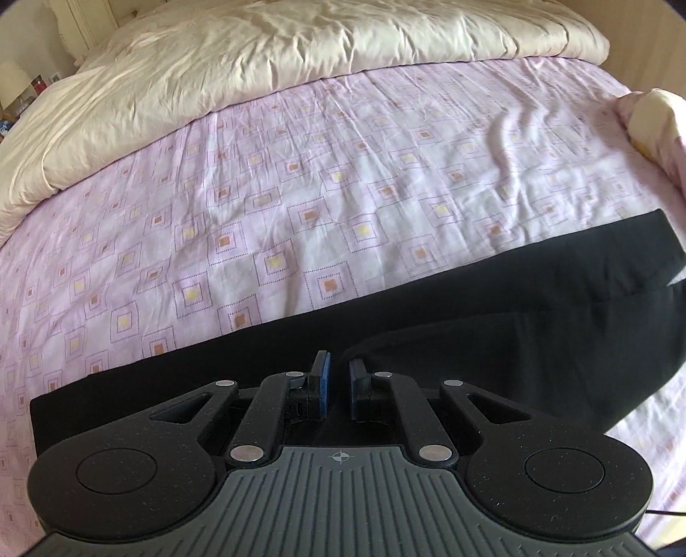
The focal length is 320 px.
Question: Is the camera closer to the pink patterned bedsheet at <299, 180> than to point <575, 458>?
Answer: No

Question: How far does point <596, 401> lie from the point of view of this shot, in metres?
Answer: I'd say 0.206 metres.

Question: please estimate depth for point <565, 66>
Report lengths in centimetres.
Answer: The depth is 50.9 centimetres.

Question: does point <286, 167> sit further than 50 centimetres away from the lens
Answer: No

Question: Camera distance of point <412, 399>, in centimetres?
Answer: Maybe 8.6 centimetres.

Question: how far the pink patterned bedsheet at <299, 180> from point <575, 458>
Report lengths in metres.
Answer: Roughly 0.350 metres in a straight line.

